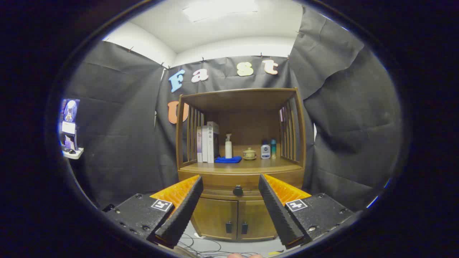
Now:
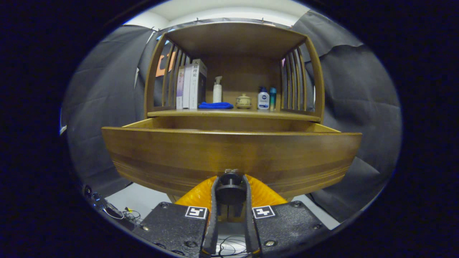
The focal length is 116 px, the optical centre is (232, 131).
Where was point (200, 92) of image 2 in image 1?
[215, 149]
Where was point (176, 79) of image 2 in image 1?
[195, 138]
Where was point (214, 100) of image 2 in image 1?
[226, 155]
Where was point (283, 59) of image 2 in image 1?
[280, 110]
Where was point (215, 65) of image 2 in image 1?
[224, 121]
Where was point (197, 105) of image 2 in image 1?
[213, 160]
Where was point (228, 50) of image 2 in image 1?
[233, 109]
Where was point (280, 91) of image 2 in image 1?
[279, 140]
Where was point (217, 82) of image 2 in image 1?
[228, 139]
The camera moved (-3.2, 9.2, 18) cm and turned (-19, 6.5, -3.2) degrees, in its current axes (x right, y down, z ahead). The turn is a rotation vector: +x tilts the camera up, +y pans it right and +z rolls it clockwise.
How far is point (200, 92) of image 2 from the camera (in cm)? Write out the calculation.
Match in image 1: (215, 149)
Lens distortion: too large to triangulate
Depth: about 49.4 cm
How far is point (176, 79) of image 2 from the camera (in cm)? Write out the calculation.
Match in image 1: (195, 138)
Lens distortion: too large to triangulate
Depth: about 42.5 cm
